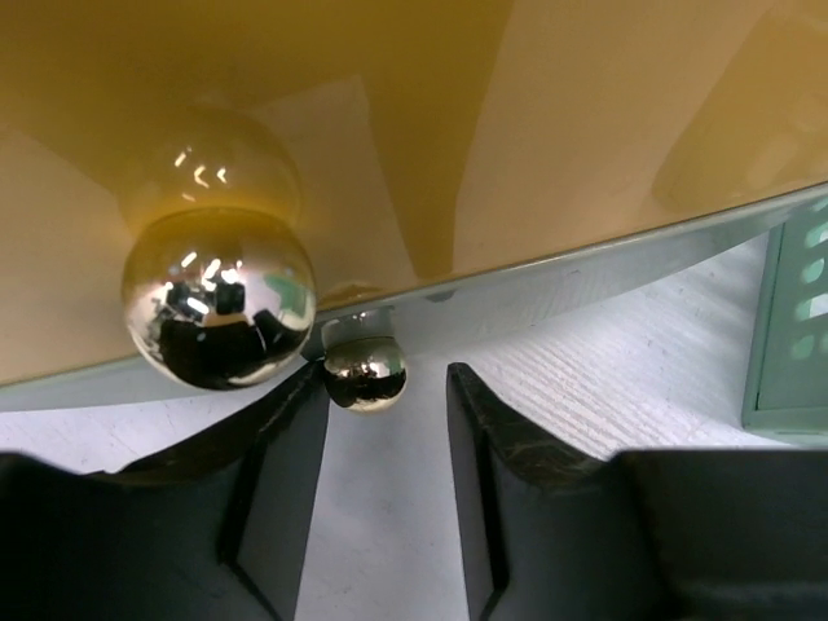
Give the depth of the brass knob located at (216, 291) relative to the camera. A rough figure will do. 7 centimetres
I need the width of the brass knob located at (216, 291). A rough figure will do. 3 centimetres
